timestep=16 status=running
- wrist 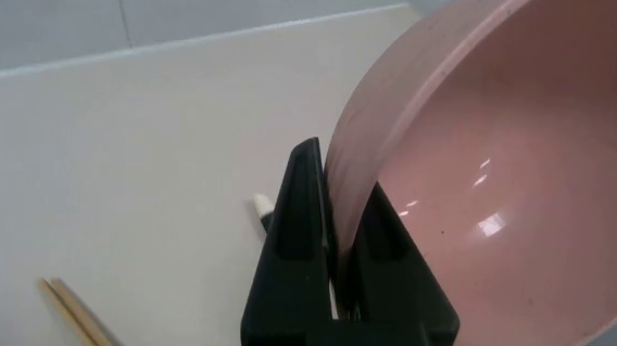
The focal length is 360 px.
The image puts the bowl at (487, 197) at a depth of 0.15 metres.
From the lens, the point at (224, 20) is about 0.57 metres away.
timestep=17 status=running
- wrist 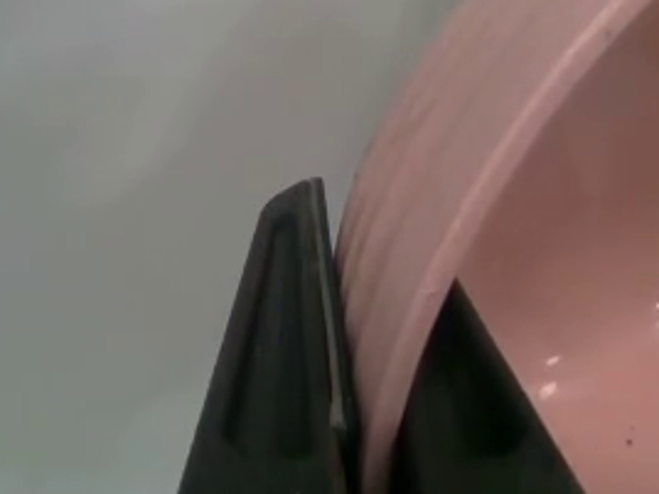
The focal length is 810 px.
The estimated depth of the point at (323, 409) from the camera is 0.08 metres.
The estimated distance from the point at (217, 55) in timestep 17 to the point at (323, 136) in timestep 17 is 0.04 metres.
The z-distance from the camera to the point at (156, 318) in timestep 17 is 0.18 metres.
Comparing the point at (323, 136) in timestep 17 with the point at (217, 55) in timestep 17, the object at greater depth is the point at (323, 136) in timestep 17.
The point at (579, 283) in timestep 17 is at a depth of 0.15 metres.
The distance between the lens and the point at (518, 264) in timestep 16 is 0.15 metres.
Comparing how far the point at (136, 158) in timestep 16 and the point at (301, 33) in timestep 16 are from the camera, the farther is the point at (301, 33) in timestep 16.
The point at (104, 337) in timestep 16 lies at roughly 0.28 metres from the camera.
